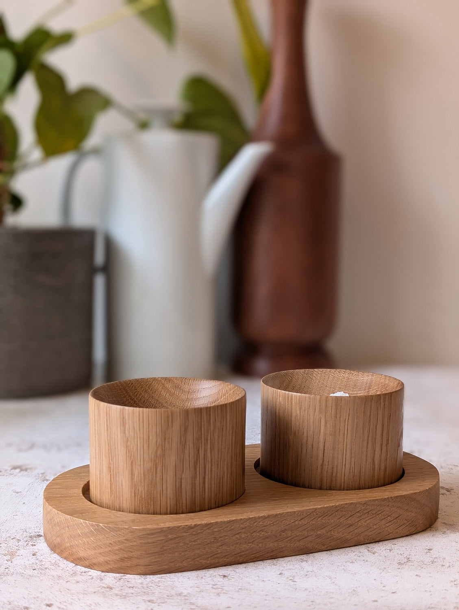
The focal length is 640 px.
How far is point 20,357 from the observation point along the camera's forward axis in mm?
612

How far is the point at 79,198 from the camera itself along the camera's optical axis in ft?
2.61

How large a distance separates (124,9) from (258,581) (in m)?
0.69

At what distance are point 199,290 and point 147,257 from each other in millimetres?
65

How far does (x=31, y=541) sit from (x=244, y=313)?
1.43 feet

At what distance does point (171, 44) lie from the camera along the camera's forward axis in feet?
2.32

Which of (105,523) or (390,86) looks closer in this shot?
(105,523)

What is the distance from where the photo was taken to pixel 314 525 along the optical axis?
0.98ft

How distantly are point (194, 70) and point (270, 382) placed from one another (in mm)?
572

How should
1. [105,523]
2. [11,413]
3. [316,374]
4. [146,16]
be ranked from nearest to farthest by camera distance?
[105,523] < [316,374] < [11,413] < [146,16]

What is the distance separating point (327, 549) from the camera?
0.30 m

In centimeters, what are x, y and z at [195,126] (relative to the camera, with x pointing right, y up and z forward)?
(-4, 21, 75)

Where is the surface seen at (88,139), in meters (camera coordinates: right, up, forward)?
(-0.17, 0.20, 0.78)

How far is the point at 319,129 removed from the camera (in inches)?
28.5

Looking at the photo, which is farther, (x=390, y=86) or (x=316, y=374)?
(x=390, y=86)

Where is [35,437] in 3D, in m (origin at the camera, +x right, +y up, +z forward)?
(-0.15, -0.10, 0.50)

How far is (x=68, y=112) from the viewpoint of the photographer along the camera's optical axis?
60cm

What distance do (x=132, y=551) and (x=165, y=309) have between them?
1.33ft

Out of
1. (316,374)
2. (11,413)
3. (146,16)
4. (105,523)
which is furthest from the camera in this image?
(146,16)

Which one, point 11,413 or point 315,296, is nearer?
point 11,413

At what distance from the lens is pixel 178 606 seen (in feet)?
0.84

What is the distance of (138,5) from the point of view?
27.2 inches

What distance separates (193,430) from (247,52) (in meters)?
0.58
